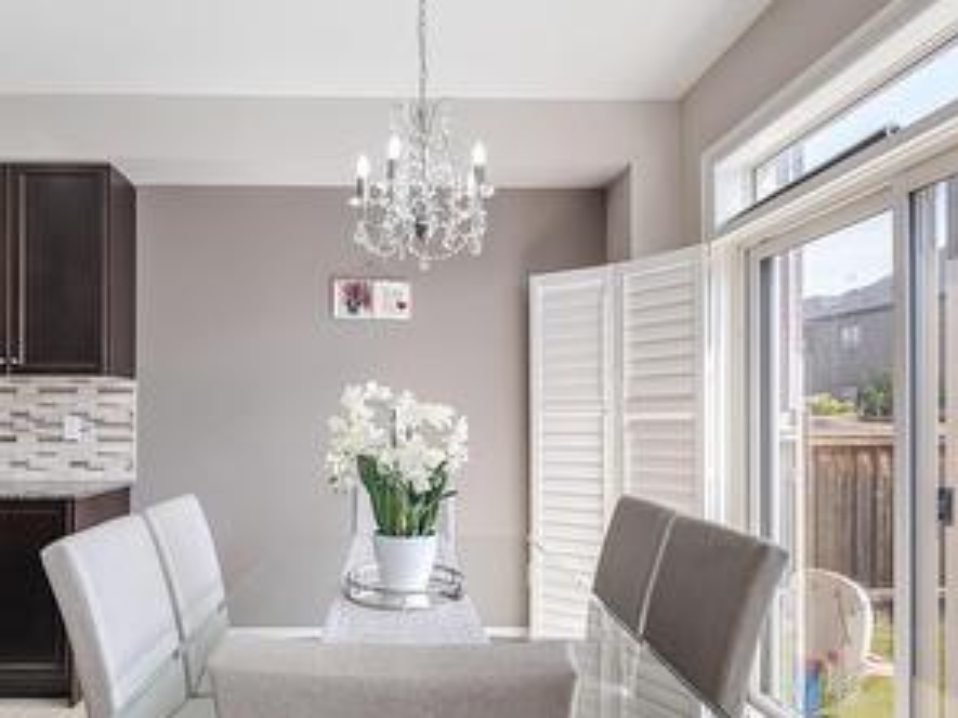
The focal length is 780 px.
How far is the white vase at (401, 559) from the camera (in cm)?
211.1
